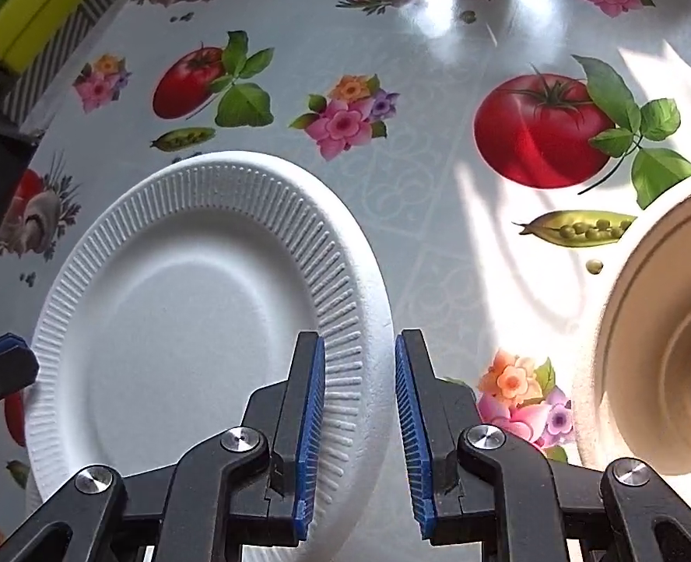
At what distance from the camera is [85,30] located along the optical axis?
44.1 cm

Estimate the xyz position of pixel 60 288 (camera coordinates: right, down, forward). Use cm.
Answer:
(-12.8, 0.7, 18.9)

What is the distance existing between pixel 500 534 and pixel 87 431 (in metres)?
0.170

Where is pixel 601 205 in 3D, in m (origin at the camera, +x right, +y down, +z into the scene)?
(0.110, -0.030, 0.184)

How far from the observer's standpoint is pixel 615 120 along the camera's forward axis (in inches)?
7.58

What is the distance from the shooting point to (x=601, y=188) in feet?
0.612

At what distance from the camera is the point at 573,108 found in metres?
0.202

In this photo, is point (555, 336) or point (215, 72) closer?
point (555, 336)

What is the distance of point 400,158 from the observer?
227 mm

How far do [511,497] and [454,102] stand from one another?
206mm

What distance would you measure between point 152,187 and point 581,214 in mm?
180

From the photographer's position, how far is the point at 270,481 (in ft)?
0.256

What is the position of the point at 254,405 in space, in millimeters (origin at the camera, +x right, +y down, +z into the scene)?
(-19, 26, 96)

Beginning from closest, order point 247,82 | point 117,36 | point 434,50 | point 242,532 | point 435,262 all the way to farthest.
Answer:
point 242,532 → point 435,262 → point 434,50 → point 247,82 → point 117,36

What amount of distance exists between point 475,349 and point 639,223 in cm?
8.2

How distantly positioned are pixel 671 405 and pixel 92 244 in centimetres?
24.6

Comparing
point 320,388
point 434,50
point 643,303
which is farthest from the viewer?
point 434,50

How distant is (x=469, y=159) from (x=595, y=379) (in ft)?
0.408

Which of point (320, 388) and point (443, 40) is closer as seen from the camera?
point (320, 388)

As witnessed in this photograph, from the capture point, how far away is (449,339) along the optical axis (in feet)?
0.625

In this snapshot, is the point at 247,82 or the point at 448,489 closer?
the point at 448,489

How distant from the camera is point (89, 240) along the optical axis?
0.190 m

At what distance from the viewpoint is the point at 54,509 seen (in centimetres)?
6.1
